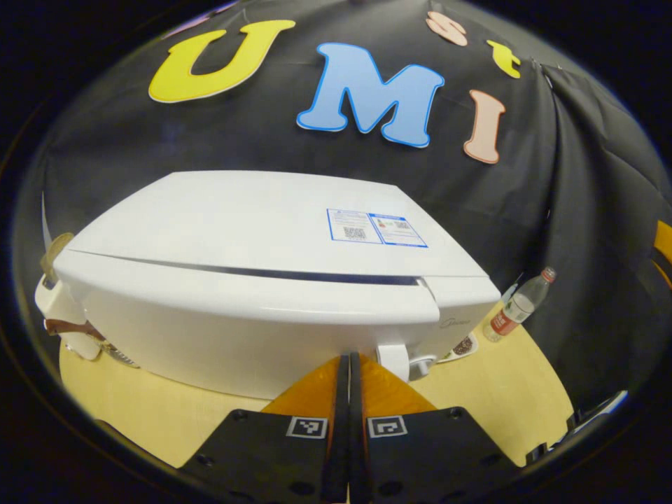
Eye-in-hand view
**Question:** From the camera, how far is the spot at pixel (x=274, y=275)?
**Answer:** Estimated at 5.5 in.

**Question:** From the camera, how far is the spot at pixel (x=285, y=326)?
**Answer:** Estimated at 4.7 in.

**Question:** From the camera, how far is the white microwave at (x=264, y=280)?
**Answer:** Estimated at 5.0 in.

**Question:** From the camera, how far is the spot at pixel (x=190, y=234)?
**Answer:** Estimated at 6.1 in.

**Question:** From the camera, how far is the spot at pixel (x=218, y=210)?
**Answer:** Estimated at 7.8 in.

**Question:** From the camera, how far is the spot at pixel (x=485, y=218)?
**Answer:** Estimated at 25.3 in.

